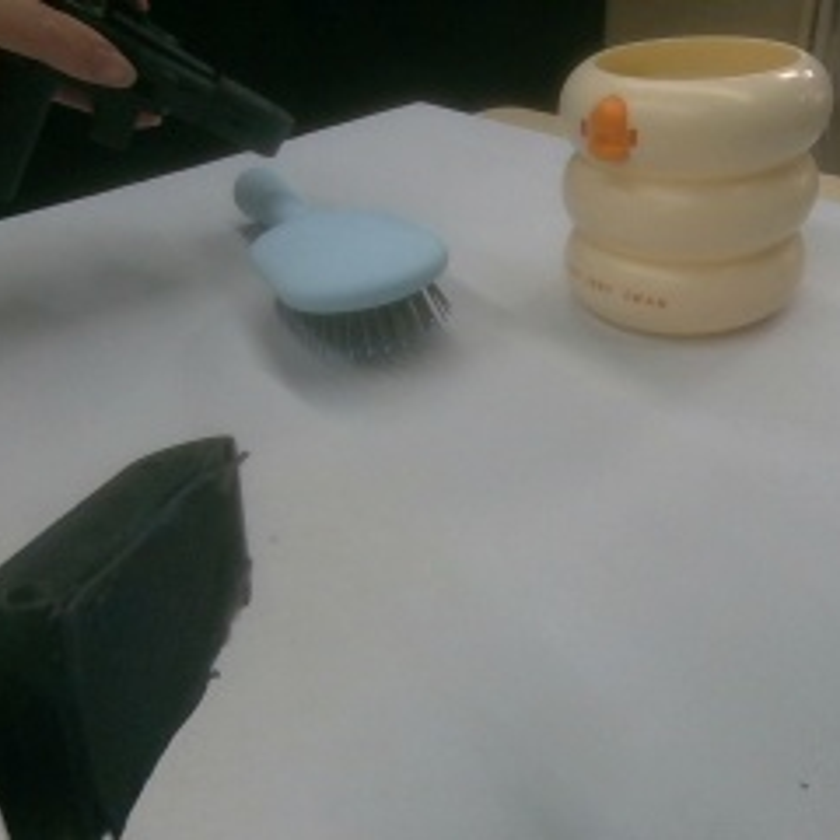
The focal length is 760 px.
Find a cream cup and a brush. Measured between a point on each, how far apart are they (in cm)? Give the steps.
Cream cup: pixel (673, 218), depth ~ 28.5 cm
Brush: pixel (348, 264), depth ~ 30.5 cm
Gap in the image plane ~ 12.6 cm
Depth gap = 30.5 - 28.5 = 2.0 cm
Distance = sqrt(gap in the image plane**2 + depth gap**2) = sqrt(12.6**2 + 2.0**2) = 12.8 cm
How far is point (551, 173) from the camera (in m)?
0.50
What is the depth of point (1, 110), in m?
0.34
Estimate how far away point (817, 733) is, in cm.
17.4
